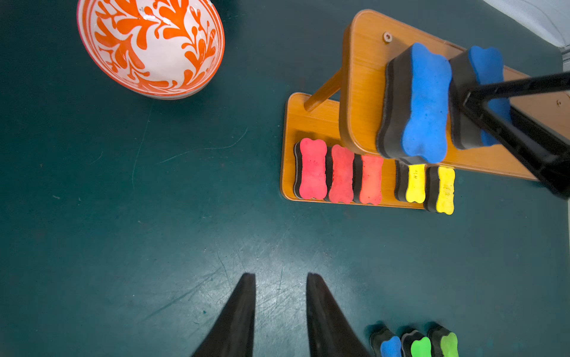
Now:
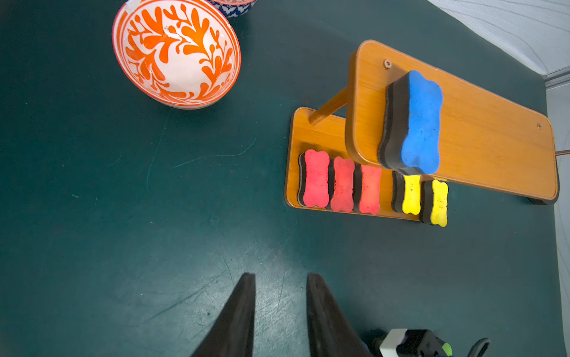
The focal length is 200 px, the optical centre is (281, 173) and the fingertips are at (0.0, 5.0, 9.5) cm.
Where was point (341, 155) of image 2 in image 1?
[340, 143]
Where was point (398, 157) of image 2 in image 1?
[399, 145]
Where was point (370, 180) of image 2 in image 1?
[371, 169]
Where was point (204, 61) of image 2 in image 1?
[186, 45]
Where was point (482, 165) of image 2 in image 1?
[494, 150]
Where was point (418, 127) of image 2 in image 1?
[422, 109]
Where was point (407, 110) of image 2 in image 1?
[409, 90]
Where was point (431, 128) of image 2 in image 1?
[437, 111]
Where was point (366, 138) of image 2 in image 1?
[363, 125]
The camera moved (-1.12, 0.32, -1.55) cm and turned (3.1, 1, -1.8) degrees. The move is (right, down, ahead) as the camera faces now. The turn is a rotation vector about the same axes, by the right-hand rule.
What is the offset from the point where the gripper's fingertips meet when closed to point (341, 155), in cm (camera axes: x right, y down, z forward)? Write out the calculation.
In image 1: (340, 143)
Lens distortion: small
Without the rotation = (340, 143) rotated by (-3.1, -1, 1.8) degrees = (337, 156)
Disparity in x = 337 - 341 = -4 px, too small to triangulate
Depth by eye ≈ 30.2 cm
Right of the camera ≈ 9.0 cm
Down from the camera ≈ -2.5 cm
Offset = (right, down, depth) - fingertips = (9.0, -2.5, 30.2) - (0.0, 5.0, 9.5) = (9.0, -7.5, 20.7) cm
Between the fingers? no
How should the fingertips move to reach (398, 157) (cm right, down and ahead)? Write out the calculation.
In image 1: (399, 145)
Lens distortion: small
Without the rotation = (399, 145) rotated by (-3.1, -1, 1.8) degrees = (394, 160)
Disparity in x = 394 - 398 = -4 px, too small to triangulate
Depth by eye ≈ 13.9 cm
Right of the camera = (x - centre x) × depth / focal length = (398 - 281) × 13.9 / 200 = 8.1 cm
Down from the camera = (y - centre y) × depth / focal length = (157 - 173) × 13.9 / 200 = -1.1 cm
Offset = (right, down, depth) - fingertips = (8.1, -1.1, 13.9) - (0.0, 5.0, 9.5) = (8.1, -6.1, 4.4) cm
Between the fingers? no
